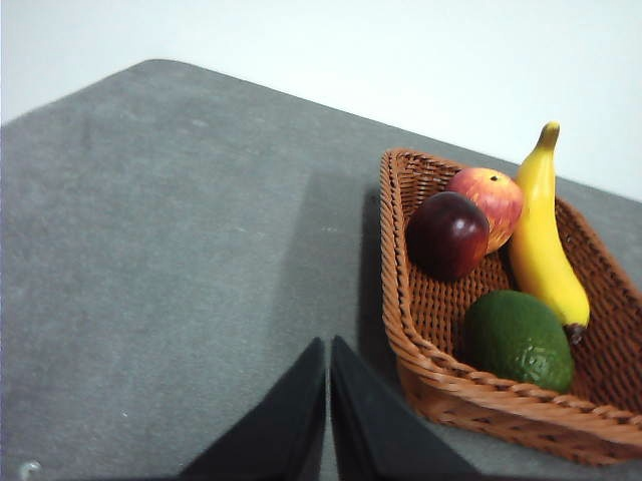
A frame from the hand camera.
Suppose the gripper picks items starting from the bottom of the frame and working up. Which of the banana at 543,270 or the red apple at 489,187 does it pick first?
The banana
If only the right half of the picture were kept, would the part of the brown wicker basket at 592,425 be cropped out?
No
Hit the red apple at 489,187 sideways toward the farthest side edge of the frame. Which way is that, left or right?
Left
